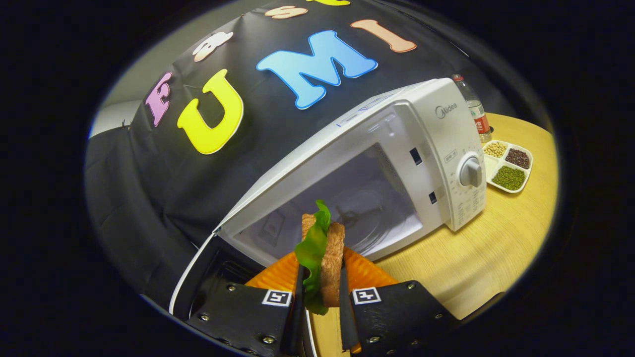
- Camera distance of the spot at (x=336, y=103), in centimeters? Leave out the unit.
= 43.7
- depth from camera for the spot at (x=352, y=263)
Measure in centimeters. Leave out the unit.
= 10.6
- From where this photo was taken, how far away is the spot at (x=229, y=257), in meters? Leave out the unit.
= 0.187
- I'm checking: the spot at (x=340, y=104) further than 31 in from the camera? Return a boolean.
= false
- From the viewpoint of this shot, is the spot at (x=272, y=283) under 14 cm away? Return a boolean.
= true
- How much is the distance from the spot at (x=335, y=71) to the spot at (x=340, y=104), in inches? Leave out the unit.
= 5.5
